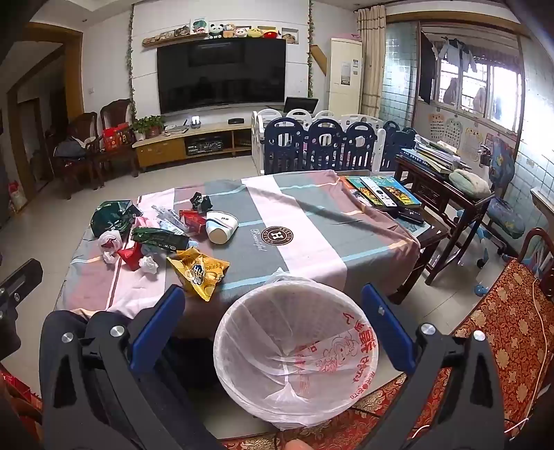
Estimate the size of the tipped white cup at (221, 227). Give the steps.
Real size ≈ 8.5 cm
Edges: (205, 227), (238, 227)
Size in pixels = 238 − 205 = 33 px
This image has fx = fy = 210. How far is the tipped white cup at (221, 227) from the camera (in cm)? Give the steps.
Distance = focal length × real size / size in pixels = 210 × 8.5 / 33 = 54.1 cm
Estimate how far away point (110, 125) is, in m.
2.013
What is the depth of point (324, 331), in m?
0.424
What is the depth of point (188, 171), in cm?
217.3
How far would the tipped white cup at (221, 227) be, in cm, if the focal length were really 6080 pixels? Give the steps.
Distance = focal length × real size / size in pixels = 6080 × 8.5 / 33 = 1566.1 cm
